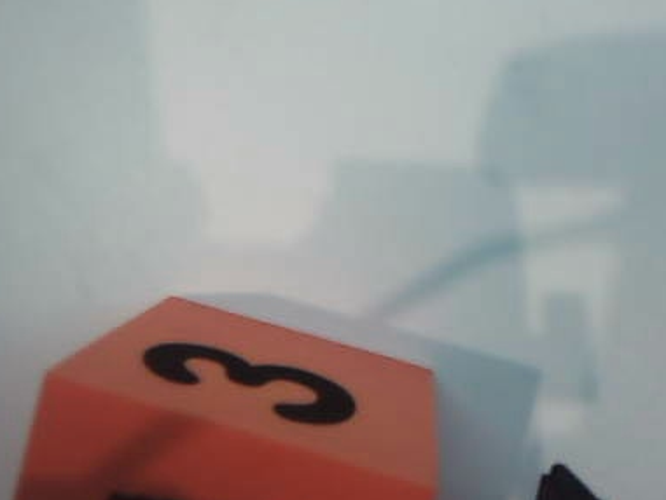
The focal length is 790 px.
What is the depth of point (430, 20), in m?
0.14
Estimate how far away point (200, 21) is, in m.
0.14
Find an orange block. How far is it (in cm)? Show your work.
Pixel: (228, 469)
Edges: (27, 452), (436, 452)
Apparent size = 436 − 27 = 409 px
Actual size ≈ 5.1 cm
Distance from the camera = focal length × actual size ÷ apparent size = 790 × 5.1 ÷ 409 = 9.9 cm
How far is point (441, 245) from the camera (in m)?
0.14
